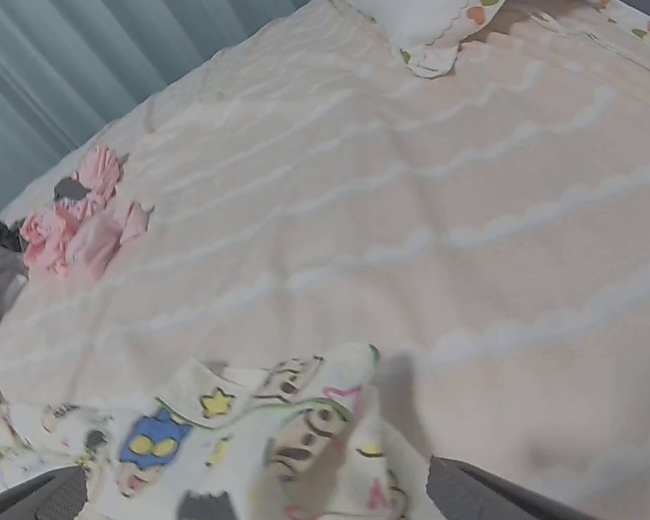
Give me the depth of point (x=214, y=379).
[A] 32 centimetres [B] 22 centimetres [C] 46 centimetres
B
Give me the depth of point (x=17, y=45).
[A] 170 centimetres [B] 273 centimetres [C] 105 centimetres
C
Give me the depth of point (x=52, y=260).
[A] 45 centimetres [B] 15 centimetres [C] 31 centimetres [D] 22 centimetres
A
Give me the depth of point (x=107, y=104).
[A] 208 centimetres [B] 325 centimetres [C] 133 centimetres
C
